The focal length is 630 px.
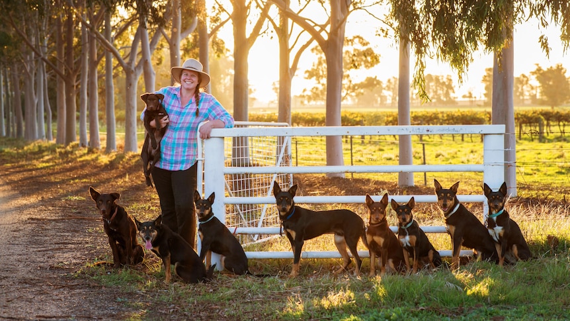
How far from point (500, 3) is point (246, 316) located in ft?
19.3

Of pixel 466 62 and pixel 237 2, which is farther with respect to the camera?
pixel 237 2

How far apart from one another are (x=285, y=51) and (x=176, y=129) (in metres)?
15.7

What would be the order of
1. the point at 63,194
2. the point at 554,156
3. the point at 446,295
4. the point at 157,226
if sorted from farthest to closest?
1. the point at 554,156
2. the point at 63,194
3. the point at 157,226
4. the point at 446,295

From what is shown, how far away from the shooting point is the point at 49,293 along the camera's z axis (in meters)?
5.99

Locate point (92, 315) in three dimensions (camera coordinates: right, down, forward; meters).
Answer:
(-1.64, 1.32, 5.33)

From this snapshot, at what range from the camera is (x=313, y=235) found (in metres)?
6.49

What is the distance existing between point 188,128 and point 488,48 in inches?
218

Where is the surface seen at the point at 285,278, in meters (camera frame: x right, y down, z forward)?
(0.00, 1.24, 6.54)

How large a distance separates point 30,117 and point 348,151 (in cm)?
2324

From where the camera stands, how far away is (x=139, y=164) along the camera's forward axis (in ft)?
77.2

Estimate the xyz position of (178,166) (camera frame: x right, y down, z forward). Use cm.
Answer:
(-119, 7, 702)

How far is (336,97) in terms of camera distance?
18.9 meters

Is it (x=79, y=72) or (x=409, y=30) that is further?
(x=79, y=72)

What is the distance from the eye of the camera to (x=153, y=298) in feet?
19.4

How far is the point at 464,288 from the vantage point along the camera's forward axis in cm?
543

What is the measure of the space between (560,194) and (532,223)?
318 inches

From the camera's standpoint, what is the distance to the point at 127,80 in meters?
27.3

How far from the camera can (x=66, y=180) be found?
18.6m

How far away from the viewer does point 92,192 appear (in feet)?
22.7

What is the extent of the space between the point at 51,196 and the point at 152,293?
9597 mm

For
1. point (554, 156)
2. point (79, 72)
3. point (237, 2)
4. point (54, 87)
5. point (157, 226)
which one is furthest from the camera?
point (54, 87)

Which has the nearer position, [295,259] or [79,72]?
[295,259]
